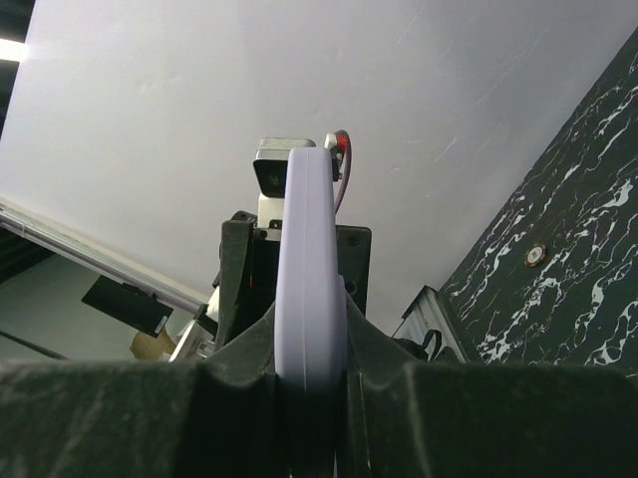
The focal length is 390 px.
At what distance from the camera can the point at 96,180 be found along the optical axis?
0.817 m

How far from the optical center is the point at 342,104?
744mm

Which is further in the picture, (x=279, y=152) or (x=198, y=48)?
(x=198, y=48)

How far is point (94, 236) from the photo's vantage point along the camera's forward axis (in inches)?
33.92

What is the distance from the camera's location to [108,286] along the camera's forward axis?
3.120 ft

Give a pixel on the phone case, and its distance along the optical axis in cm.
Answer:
(309, 299), 7.2 cm

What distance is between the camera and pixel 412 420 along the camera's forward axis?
3.6 centimetres

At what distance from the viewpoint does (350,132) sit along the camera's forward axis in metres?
0.762

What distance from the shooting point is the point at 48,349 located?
2841 mm

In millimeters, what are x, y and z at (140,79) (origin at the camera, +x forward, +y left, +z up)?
(743, 344, 314)

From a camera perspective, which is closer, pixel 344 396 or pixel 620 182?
pixel 344 396

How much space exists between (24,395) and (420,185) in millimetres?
803

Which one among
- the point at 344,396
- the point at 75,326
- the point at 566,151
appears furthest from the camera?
the point at 75,326

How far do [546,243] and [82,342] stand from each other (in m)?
3.338

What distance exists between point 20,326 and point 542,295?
11.525ft

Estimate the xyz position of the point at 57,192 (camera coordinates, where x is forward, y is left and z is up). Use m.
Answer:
(0.829, 0.562, 0.108)

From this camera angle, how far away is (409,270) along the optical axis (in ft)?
2.814

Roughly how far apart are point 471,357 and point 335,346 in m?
0.618
